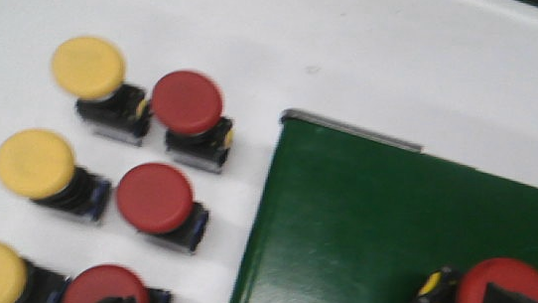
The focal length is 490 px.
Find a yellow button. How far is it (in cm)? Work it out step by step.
Position in the image: (88, 67)
Edges: (53, 68), (124, 68)
Size in pixels = 124 - 53 = 71 px
Physical size ≈ 3.6 cm
Depth = focal length × physical size / size in pixels = 490 × 3.6 / 71 = 24.8 cm
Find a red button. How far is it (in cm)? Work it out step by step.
Position in the image: (186, 97)
Edges: (151, 102), (221, 102)
Size in pixels = 221 - 151 = 70 px
Physical size ≈ 3.7 cm
Depth = focal length × physical size / size in pixels = 490 × 3.7 / 70 = 25.9 cm
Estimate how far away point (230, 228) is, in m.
0.320
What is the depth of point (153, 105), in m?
0.258
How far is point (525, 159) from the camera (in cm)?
35.7
